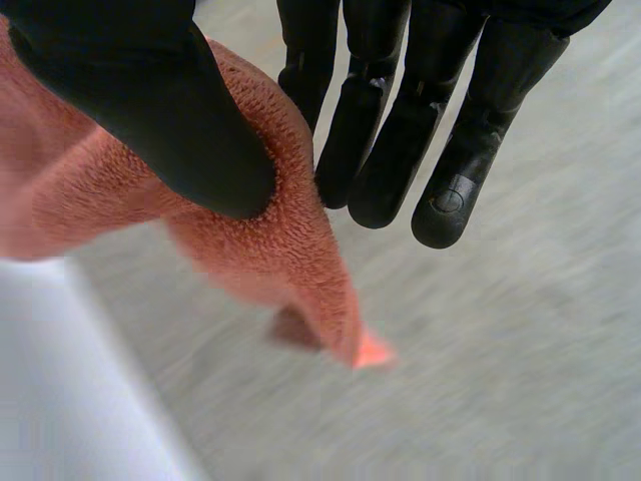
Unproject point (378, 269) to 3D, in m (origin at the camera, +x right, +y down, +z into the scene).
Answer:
(0.095, 0.049, 0.614)

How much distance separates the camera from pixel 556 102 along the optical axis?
2.069 feet

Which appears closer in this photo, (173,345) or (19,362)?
(19,362)

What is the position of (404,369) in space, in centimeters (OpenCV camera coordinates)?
(12.6, 19.1, 57.0)

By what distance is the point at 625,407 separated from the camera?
50.9 centimetres

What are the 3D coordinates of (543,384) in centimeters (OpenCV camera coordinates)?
(30.8, 20.0, 53.2)

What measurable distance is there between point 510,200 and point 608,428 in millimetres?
329

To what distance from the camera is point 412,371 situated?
0.567m

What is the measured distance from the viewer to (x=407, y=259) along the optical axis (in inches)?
24.03

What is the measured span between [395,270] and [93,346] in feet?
1.564

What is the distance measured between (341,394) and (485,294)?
0.257 meters

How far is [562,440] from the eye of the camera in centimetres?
51.2

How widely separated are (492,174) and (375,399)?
0.387 metres

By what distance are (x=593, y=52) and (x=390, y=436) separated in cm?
68.6

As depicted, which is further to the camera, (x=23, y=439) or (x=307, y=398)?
(x=307, y=398)

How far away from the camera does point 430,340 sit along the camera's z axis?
57.4 centimetres

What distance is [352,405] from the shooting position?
1.868 feet

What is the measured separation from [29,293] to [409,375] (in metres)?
0.567

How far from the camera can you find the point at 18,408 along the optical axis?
1.407ft

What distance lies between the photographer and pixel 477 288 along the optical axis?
0.581 metres
